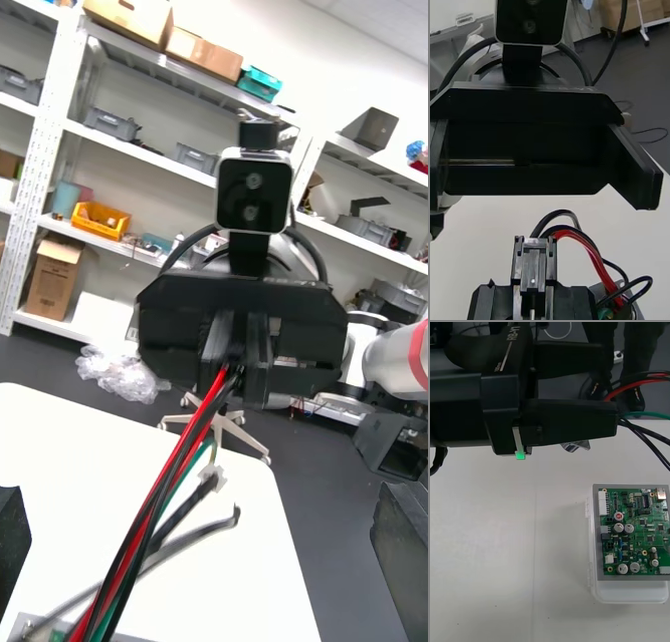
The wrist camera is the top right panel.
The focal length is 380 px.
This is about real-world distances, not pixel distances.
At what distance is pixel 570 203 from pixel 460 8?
14.320ft

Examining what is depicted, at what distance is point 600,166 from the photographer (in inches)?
9.26

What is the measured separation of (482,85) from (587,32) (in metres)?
5.290

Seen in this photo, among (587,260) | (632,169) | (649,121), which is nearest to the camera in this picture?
(632,169)

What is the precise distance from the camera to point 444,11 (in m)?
4.647

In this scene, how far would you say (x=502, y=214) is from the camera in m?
1.058

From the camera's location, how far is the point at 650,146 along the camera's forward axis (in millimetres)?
2582

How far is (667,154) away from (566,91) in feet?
7.696

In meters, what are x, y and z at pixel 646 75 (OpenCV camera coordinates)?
(0.943, -0.822, 3.683)

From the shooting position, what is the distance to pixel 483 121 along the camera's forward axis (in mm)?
216

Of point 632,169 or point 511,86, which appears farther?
point 511,86

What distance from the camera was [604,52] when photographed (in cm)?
461.2

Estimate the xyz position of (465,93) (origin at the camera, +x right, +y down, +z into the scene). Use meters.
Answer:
(-0.047, -0.037, 0.207)

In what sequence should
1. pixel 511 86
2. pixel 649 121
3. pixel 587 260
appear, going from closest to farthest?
1. pixel 511 86
2. pixel 587 260
3. pixel 649 121

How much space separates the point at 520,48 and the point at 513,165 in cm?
7.7

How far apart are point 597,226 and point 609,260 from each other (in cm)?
11.0

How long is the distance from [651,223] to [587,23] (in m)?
4.726

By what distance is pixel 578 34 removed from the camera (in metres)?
5.181

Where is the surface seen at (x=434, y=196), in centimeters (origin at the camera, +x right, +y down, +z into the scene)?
(-4.9, 1.5, 16.2)

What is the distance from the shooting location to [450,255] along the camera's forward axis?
38.09 inches

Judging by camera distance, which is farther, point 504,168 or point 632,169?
point 504,168

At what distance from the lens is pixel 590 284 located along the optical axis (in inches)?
30.49

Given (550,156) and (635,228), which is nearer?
(550,156)
